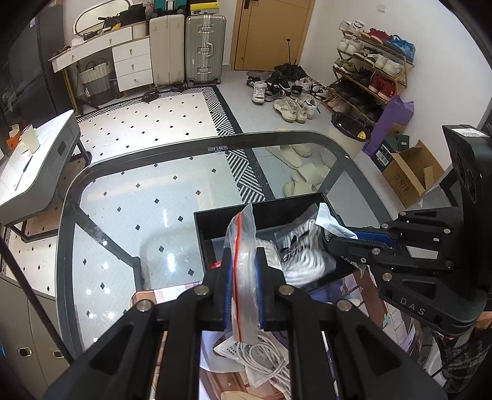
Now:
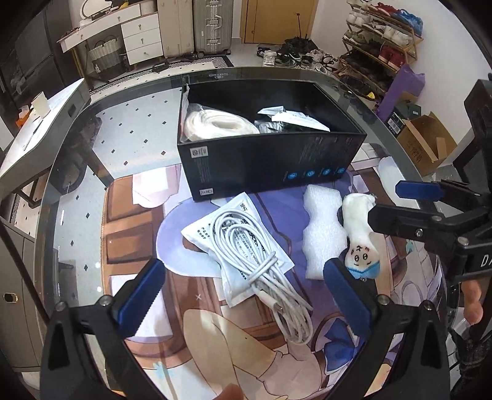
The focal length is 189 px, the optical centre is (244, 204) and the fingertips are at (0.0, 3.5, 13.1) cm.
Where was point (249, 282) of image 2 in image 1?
[267, 379]
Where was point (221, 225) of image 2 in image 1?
[245, 346]
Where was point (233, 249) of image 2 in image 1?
[254, 359]
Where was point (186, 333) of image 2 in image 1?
out of view
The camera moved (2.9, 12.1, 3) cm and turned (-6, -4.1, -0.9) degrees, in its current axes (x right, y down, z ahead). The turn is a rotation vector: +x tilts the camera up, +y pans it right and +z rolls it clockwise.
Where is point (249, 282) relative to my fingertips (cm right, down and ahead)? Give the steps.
In image 1: (267, 379)
Lens distortion: too large to triangulate
Depth by eye ≈ 12.7 cm
Right of the camera ≈ 0.3 cm
Down from the camera ≈ 5.6 cm
Offset = (right, down, depth) - fingertips = (0.3, 5.6, 12.7) - (0.0, 3.5, 13.1) = (0.3, 2.1, -0.4) cm
Is that point where the fingertips would close? no
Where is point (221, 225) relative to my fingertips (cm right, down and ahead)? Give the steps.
In image 1: (245, 346)
Lens distortion: too large to triangulate
Depth by eye ≈ 14.9 cm
Right of the camera = (x - centre x) * depth / focal length = (221 - 244) * 14.9 / 189 = -1.8 cm
Down from the camera = (y - centre y) * depth / focal length = (225 - 204) * 14.9 / 189 = 1.7 cm
Offset = (right, down, depth) - fingertips = (-1.8, 1.7, 14.9) - (0.0, 3.5, 13.1) = (-1.8, -1.8, 1.8) cm
Is that point where the fingertips would close? no
